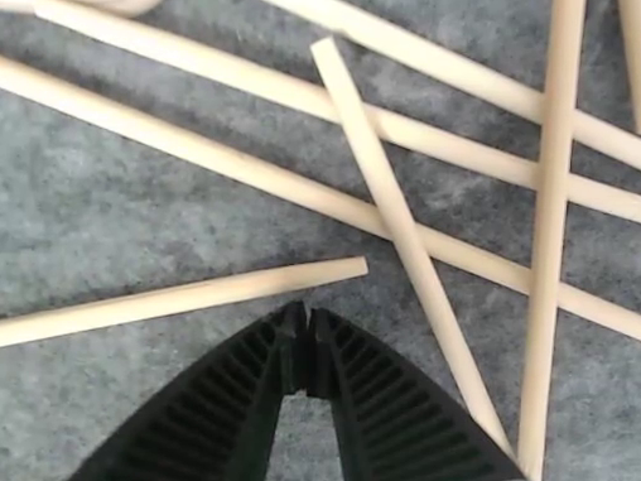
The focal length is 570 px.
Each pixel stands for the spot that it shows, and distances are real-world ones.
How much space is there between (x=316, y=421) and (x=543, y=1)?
0.10 m

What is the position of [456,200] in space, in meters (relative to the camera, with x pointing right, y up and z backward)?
(0.029, 0.009, -0.122)

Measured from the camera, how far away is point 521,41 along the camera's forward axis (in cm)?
11.4

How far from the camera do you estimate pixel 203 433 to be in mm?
88

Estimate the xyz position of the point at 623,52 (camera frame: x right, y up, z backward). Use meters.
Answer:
(0.062, 0.039, -0.116)

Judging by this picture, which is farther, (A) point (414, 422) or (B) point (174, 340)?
(B) point (174, 340)

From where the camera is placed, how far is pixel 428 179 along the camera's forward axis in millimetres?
120

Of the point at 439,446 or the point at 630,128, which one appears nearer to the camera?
the point at 439,446

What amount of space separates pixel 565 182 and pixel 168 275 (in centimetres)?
8.4

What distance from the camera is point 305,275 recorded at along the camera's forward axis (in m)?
0.12

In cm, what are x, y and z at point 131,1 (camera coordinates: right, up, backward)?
(-3.5, 4.5, -10.7)

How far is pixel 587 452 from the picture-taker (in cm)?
14.1

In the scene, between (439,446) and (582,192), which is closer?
(439,446)

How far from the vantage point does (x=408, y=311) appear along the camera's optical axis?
128 mm

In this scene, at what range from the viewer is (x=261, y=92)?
11.0 cm

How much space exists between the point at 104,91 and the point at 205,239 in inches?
1.36

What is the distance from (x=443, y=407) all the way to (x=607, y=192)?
6.2 cm

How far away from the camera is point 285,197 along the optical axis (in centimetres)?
11.7

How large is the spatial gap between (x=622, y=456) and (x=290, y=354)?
9.4 centimetres

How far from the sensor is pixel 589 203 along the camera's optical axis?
0.12m
